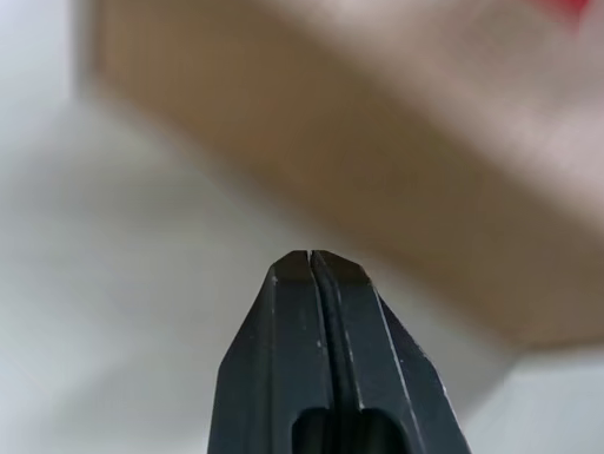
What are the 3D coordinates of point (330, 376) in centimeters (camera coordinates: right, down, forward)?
(0.4, 2.0, 6.1)

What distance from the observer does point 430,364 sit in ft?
0.212

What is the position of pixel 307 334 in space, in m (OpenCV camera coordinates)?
(0.001, 0.015, 0.065)

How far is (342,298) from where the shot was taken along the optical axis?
7.1cm

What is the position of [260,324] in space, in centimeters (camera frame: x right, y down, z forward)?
(-0.6, 1.5, 6.9)

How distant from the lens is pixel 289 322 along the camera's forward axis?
0.067 metres

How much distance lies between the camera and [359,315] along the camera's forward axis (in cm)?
6.8

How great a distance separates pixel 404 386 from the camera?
60 mm

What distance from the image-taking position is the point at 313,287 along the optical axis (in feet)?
0.245

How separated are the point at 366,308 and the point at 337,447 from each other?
20 millimetres

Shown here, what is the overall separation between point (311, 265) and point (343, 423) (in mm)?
31

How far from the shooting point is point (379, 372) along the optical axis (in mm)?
61

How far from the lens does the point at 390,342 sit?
0.065m

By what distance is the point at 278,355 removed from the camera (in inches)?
2.43
